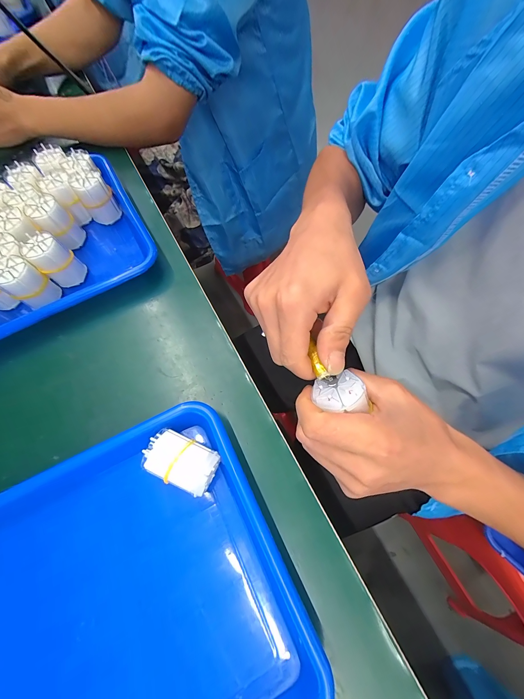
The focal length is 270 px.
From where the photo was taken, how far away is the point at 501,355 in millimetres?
261

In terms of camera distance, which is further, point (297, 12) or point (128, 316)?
point (297, 12)

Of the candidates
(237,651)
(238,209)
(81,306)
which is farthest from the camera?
(238,209)

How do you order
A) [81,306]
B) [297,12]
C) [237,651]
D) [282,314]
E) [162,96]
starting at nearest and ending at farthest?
1. [282,314]
2. [237,651]
3. [81,306]
4. [162,96]
5. [297,12]

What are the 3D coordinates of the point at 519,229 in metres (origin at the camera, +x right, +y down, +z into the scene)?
(0.205, -0.096, 0.215)

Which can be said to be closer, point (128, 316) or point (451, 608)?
point (128, 316)

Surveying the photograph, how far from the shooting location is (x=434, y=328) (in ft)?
1.076

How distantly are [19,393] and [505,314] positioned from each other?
1.659 feet

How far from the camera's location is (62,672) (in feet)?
0.702

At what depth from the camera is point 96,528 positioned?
24.6cm

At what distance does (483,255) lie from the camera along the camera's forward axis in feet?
0.829

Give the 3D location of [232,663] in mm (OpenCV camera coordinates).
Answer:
(-22, 243, 209)

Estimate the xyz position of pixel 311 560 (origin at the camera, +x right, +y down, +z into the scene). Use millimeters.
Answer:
(42, 179, 229)

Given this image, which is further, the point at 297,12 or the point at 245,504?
the point at 297,12

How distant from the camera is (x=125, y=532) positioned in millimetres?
245

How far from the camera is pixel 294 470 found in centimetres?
26.4

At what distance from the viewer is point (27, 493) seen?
0.237 meters

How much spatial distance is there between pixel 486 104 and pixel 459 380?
0.251 metres

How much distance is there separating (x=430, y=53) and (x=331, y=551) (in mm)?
419

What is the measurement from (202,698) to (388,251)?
0.423m

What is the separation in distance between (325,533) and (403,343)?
26.6cm

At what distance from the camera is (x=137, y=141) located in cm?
44.4

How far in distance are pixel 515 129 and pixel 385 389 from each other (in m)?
0.187
